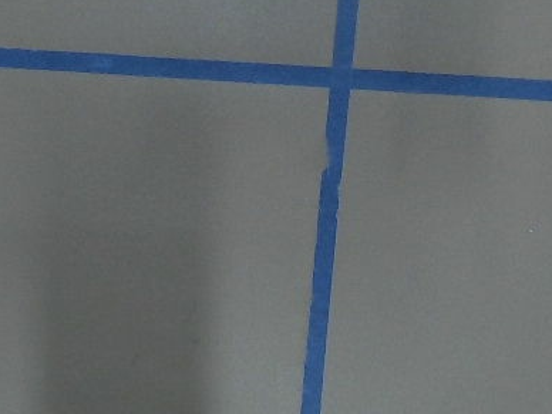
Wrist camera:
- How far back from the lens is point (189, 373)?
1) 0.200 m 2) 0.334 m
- 2)
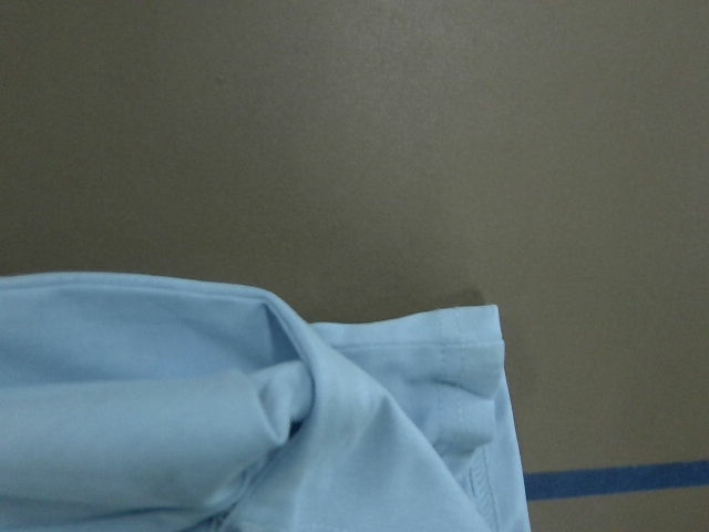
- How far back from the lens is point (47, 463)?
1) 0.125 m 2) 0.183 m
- 1)
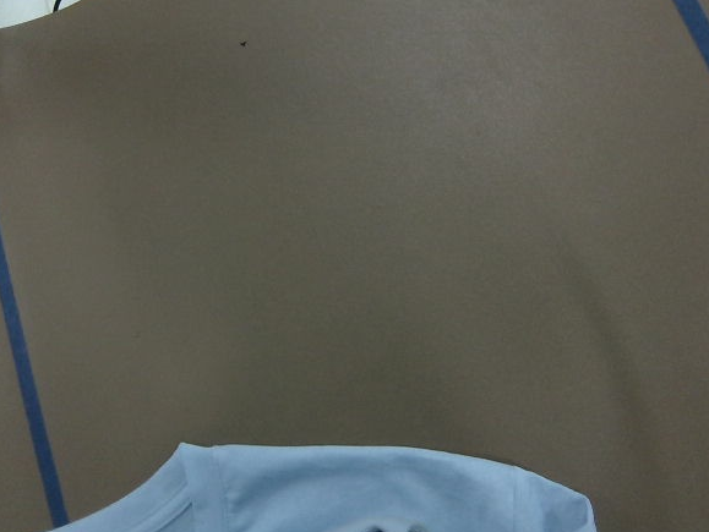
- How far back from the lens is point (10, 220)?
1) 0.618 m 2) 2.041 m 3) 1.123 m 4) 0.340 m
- 4)
